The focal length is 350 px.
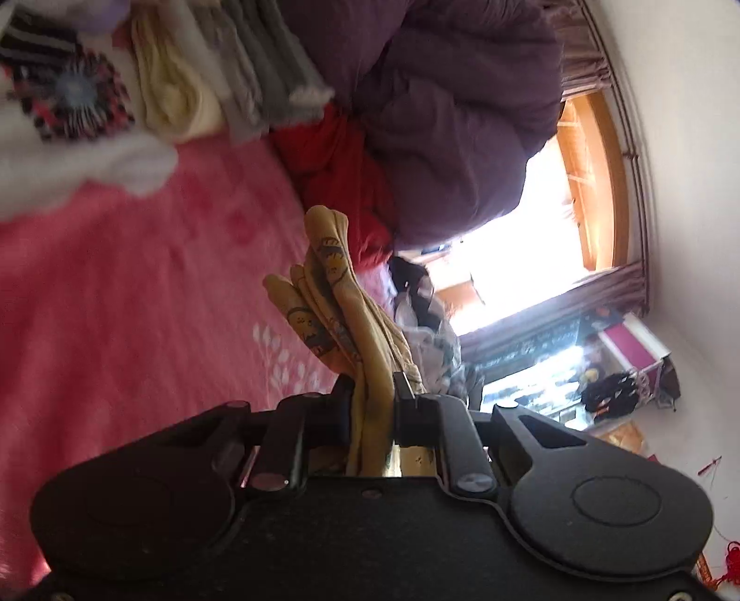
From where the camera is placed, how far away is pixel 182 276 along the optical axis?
0.765ft

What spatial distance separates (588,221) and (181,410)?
4111mm

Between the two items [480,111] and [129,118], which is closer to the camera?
[129,118]

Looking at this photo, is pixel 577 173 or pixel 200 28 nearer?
pixel 200 28

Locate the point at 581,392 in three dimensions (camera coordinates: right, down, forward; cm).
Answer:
(130.4, 57.3, 181.6)

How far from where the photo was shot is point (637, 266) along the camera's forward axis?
223.6 cm

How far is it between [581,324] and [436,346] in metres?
2.045

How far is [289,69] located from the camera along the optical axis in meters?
0.284

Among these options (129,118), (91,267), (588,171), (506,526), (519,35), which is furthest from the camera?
(588,171)

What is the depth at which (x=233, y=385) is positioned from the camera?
0.836ft

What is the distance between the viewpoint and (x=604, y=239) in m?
2.455

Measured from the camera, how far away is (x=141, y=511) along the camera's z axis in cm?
4.4

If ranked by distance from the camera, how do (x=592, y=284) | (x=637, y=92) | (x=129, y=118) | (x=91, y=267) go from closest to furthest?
(x=91, y=267) → (x=129, y=118) → (x=637, y=92) → (x=592, y=284)

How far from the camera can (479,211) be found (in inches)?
26.33

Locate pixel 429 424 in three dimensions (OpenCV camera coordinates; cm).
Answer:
(1.7, 3.5, 9.3)

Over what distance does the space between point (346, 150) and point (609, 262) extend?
2777 mm

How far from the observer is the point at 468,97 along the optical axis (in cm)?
59.5

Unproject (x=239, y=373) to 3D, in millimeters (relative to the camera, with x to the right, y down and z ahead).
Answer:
(-107, 60, 268)

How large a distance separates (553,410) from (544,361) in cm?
48.6

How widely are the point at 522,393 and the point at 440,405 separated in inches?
95.02

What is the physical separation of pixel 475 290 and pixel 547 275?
2.774ft

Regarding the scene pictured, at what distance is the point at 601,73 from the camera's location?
160.5 centimetres
